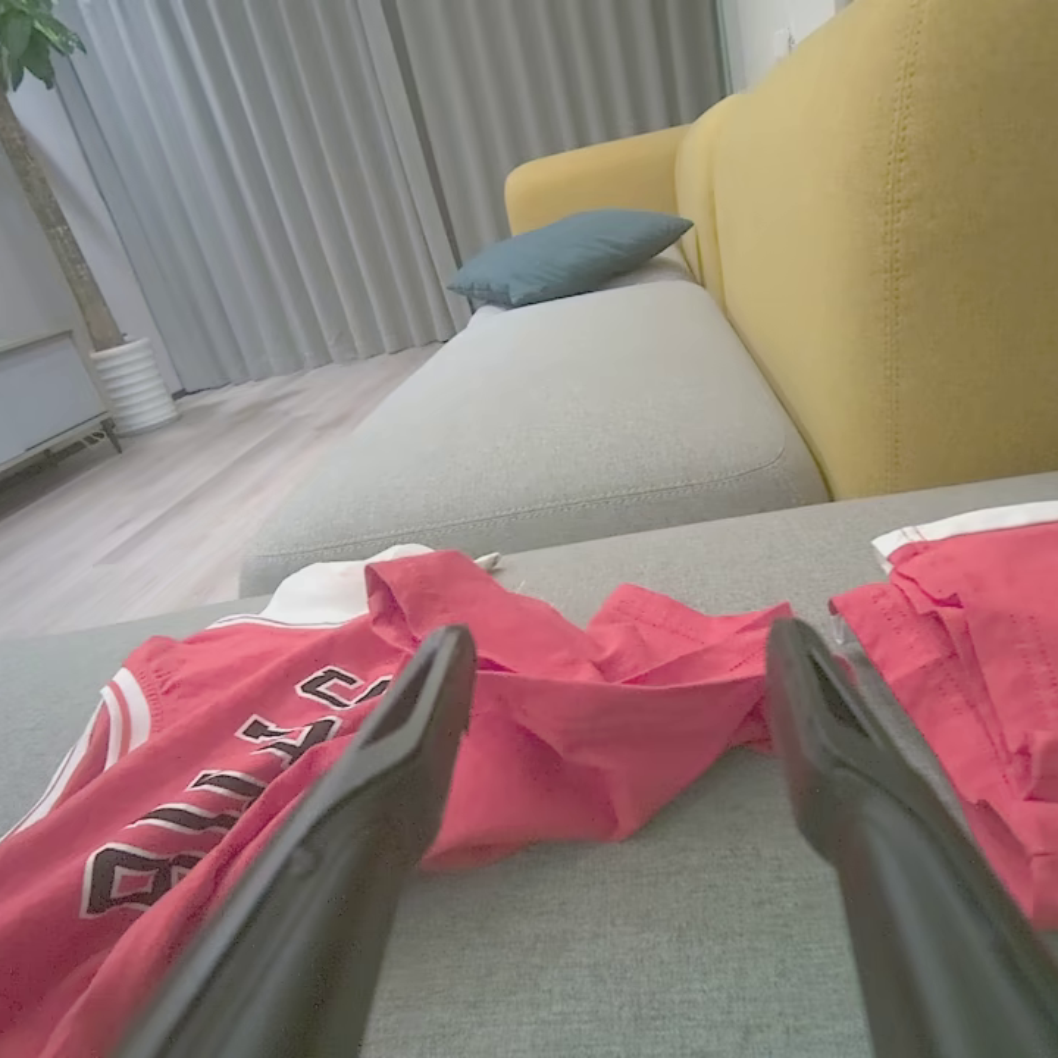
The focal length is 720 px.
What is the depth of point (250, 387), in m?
3.68
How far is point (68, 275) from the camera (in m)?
2.94
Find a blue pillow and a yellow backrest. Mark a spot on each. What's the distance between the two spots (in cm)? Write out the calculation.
Blue pillow: at (554, 262), depth ≈ 159.8 cm
Yellow backrest: at (1004, 207), depth ≈ 44.5 cm
Gap across the image ≈ 60.9 cm
Depth gap = 159.8 - 44.5 = 115.3 cm
Straight-line distance = √(gap across the image² + depth gap²) = √(60.9² + 115.3²) = 130.4 cm
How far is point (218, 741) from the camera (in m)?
0.29
